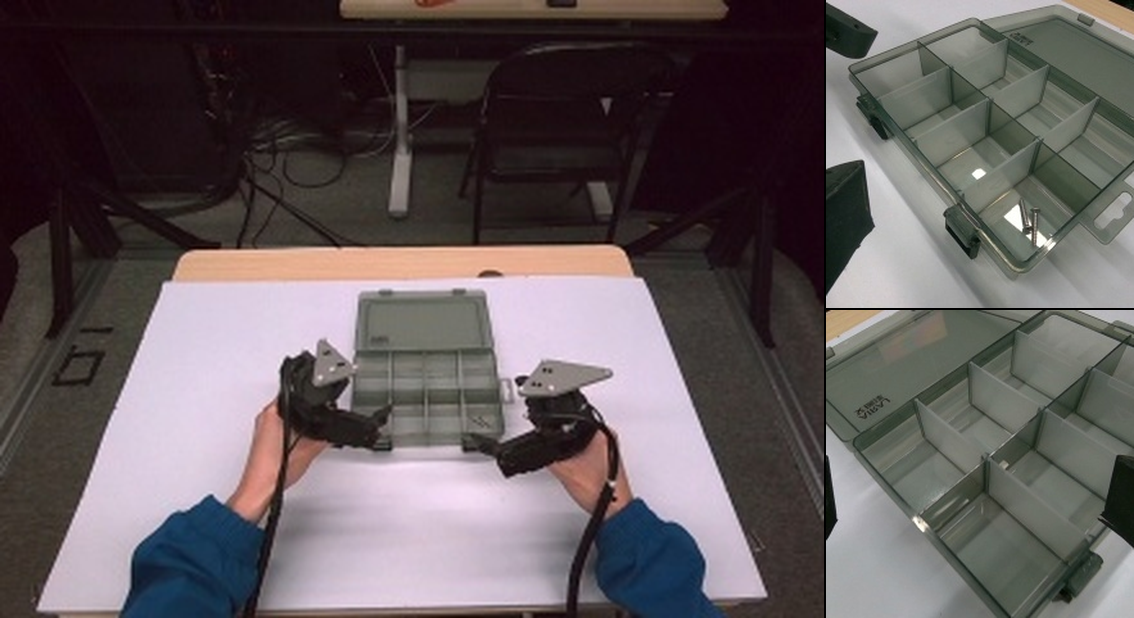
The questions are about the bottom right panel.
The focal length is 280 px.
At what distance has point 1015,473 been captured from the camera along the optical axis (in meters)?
0.195

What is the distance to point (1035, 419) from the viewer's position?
169mm

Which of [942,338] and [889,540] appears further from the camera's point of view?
[942,338]

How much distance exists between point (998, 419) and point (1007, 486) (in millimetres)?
74

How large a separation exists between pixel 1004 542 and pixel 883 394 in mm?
162

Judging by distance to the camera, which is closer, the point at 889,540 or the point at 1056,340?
the point at 889,540

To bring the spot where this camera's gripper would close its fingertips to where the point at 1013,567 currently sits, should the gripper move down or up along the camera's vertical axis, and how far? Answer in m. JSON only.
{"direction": "down", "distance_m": 0.057}

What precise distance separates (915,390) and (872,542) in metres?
0.135

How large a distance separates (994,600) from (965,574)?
0.053 ft

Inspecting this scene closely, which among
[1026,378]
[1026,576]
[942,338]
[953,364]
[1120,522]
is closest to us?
[1120,522]

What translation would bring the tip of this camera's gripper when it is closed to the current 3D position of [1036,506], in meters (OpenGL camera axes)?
(0.031, -0.020, -0.035)

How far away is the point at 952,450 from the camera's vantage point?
18.6 cm

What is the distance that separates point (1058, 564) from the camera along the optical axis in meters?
0.163

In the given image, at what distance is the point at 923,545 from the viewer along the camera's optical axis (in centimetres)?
16.8

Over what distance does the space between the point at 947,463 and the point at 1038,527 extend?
0.077 metres

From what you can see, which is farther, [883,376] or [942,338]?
[942,338]

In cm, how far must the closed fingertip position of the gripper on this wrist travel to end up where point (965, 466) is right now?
7.7

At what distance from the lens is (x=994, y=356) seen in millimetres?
217

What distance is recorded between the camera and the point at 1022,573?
0.525ft

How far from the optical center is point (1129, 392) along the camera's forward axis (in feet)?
0.596

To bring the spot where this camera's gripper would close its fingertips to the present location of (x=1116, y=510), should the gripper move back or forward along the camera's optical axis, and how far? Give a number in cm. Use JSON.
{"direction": "back", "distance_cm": 2.1}

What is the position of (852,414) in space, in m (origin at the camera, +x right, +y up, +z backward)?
(-0.107, 0.042, -0.224)

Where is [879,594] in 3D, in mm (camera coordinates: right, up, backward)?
(-57, -74, -153)

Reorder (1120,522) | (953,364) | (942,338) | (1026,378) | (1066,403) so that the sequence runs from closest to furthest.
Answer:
1. (1120,522)
2. (1066,403)
3. (1026,378)
4. (953,364)
5. (942,338)

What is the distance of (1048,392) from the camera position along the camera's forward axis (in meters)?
0.231

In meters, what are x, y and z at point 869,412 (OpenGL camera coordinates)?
(-0.093, 0.044, -0.226)
